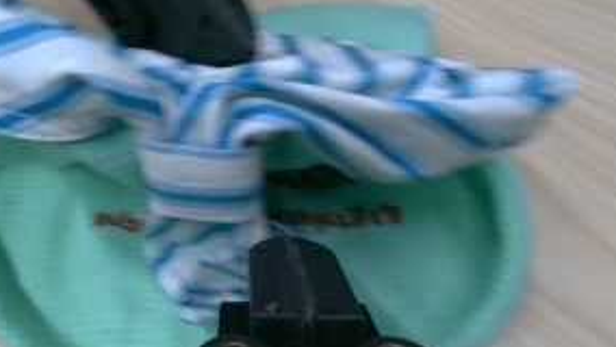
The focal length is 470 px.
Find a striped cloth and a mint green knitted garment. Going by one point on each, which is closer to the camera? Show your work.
Striped cloth: pixel (402, 116), depth ≈ 8.2 cm
Mint green knitted garment: pixel (428, 239), depth ≈ 14.3 cm
Compare the depths: 8.2 < 14.3
Closer to the camera: striped cloth
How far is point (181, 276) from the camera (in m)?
0.10
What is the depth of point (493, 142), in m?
0.09
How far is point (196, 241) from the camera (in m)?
0.10
